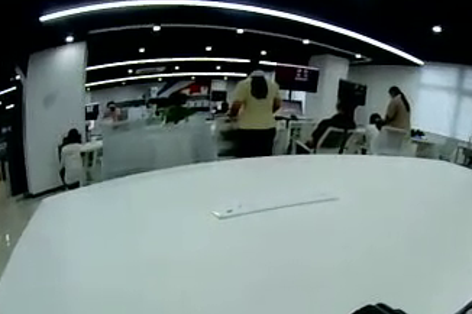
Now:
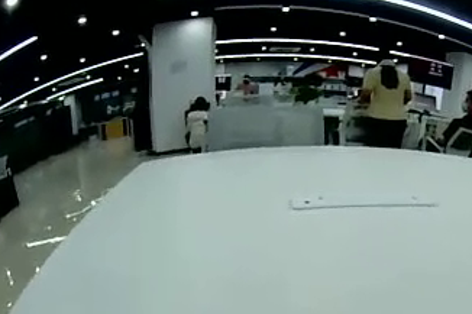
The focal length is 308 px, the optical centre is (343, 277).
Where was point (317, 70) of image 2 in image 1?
[181, 88]
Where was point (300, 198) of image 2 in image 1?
[221, 209]
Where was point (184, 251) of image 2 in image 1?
[141, 267]
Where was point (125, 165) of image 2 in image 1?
[5, 213]
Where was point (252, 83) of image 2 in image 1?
[119, 109]
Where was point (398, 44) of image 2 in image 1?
[263, 53]
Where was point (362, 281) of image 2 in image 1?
[310, 263]
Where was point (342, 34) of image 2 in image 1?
[208, 48]
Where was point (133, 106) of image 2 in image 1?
[5, 147]
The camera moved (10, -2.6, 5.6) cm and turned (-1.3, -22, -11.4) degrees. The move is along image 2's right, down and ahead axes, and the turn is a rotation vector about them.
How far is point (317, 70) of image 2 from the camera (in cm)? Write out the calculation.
Match in image 1: (181, 88)
Lens distortion: too large to triangulate
Depth ≈ 538.4 cm
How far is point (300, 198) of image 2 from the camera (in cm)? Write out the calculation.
Match in image 1: (221, 209)
Lens distortion: too large to triangulate
Depth ≈ 56.3 cm
